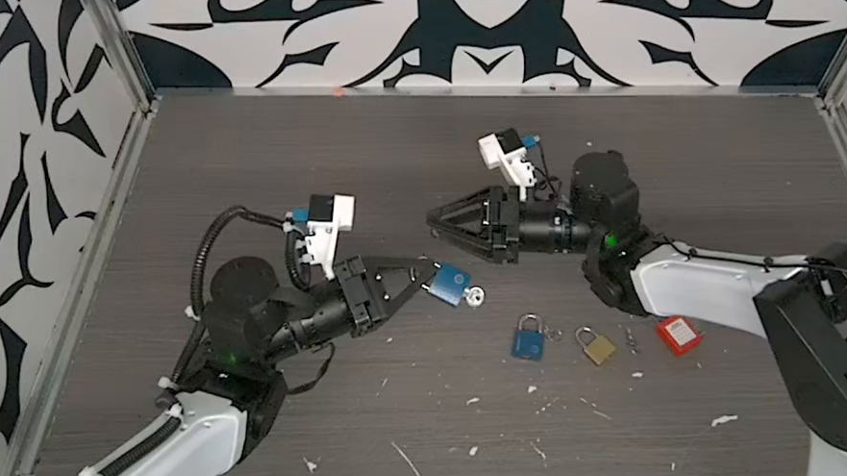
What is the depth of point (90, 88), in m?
1.126
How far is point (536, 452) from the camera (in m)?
0.866
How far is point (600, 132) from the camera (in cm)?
124.8
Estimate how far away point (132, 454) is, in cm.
52.0
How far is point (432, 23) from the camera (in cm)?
118.5
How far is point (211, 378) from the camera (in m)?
0.652
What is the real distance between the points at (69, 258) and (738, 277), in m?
0.940
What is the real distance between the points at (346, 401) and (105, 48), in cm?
69.6
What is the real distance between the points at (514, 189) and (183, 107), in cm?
71.4
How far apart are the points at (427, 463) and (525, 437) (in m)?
0.121
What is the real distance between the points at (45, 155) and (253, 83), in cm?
37.4
